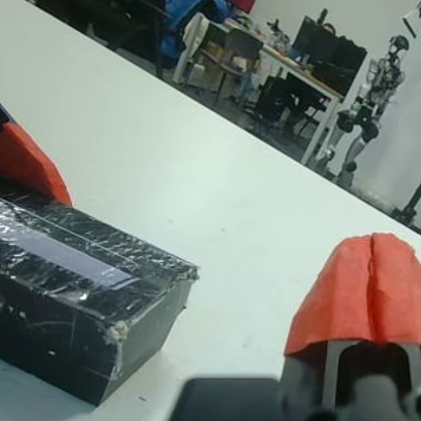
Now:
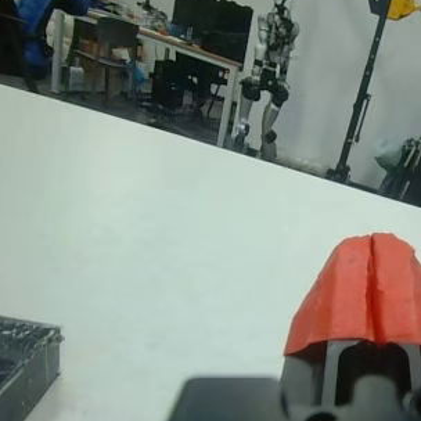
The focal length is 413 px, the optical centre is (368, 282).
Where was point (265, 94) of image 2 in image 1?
[357, 128]
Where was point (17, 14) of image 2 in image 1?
[164, 8]
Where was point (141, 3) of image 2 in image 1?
[271, 24]
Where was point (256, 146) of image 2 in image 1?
[336, 171]
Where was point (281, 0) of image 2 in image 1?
[395, 50]
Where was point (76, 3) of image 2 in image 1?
[217, 11]
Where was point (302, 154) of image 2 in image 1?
[375, 189]
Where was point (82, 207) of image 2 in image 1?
[202, 201]
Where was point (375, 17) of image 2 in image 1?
out of view
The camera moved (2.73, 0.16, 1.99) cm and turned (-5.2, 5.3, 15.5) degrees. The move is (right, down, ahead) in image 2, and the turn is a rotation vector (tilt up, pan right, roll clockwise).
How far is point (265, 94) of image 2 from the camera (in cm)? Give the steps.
In image 1: (357, 128)
Lens distortion: small
With the camera's turn undone = (357, 128) rotated by (5.2, -5.3, -15.5) degrees = (270, 96)
Parallax in x = 270 - 265 = 5 px, too small to triangulate
Depth: about 276.9 cm
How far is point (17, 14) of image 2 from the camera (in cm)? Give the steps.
In image 1: (164, 8)
Lens distortion: too large to triangulate
Depth: about 204.9 cm
